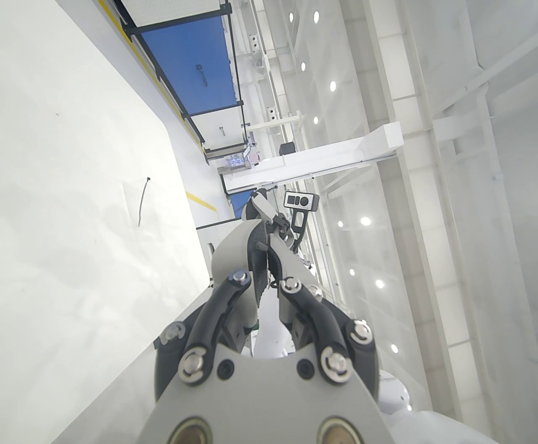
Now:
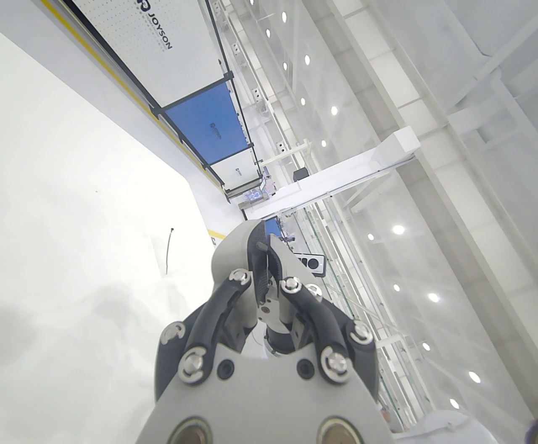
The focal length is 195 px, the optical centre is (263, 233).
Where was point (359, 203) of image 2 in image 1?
[336, 190]
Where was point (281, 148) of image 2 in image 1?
[272, 115]
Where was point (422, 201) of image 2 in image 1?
[391, 197]
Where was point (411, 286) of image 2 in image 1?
[364, 273]
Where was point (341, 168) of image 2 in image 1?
[327, 150]
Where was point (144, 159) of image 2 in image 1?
[120, 91]
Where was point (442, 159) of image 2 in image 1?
[419, 161]
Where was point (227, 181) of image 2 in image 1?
[208, 138]
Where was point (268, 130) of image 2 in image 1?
[261, 91]
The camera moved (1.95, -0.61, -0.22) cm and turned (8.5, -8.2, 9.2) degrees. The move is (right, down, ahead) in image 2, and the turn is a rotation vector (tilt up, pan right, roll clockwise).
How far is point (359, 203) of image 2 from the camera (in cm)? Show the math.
Match in image 1: (336, 190)
Lens distortion: small
Without the rotation = (336, 190) rotated by (-8.5, 8.2, -9.2) degrees = (361, 204)
Disparity in x = 361 − 359 = 2 px, too small to triangulate
Depth by eye ≈ 403.0 cm
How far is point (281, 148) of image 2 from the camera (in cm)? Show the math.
Match in image 1: (272, 115)
Lens distortion: small
Without the rotation = (272, 115) rotated by (-8.5, 8.2, -9.2) degrees = (283, 148)
Disparity in x = 283 − 281 = 2 px, too small to triangulate
Depth by eye ≈ 483.8 cm
